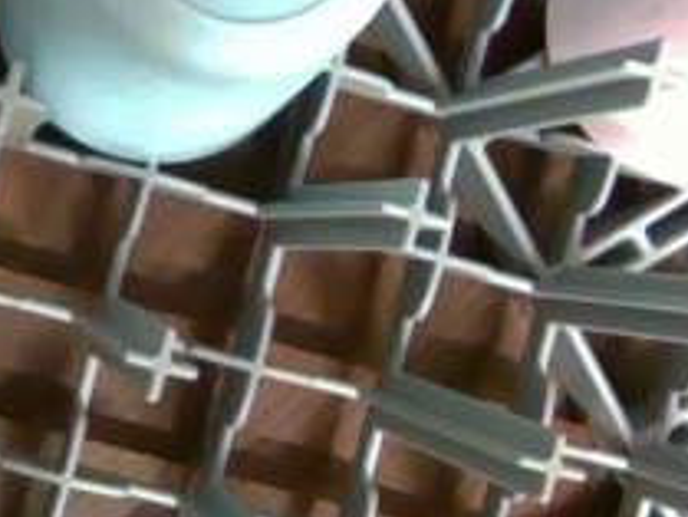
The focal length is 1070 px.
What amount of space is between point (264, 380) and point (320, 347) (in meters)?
0.017

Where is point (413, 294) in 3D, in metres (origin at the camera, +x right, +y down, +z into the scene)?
(0.016, 0.009, 0.286)

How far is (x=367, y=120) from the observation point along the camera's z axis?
29.2 cm

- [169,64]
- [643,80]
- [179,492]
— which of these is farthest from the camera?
[179,492]

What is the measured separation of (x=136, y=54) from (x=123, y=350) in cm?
6.6

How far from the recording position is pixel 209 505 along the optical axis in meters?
0.253

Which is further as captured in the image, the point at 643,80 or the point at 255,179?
the point at 255,179

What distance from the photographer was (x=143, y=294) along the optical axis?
275 millimetres

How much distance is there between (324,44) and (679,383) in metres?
0.172

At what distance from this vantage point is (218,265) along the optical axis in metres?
0.282

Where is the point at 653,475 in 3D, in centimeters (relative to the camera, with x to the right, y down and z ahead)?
(7.3, 5.4, 29.5)

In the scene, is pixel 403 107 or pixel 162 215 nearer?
pixel 162 215

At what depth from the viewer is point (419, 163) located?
0.298 metres

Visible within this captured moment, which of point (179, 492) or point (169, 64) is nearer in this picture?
point (169, 64)

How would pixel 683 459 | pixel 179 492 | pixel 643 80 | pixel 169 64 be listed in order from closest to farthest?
1. pixel 169 64
2. pixel 643 80
3. pixel 179 492
4. pixel 683 459

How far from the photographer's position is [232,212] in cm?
28.1

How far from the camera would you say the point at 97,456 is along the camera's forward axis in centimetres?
27.3

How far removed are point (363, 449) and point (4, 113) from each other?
5.13 inches

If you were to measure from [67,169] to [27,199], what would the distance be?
0.042 feet

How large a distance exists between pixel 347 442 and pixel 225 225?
67 mm

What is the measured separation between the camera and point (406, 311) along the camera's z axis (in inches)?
11.31

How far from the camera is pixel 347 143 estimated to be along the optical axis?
29.0 cm

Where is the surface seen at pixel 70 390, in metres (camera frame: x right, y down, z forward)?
(-0.070, 0.034, 0.271)
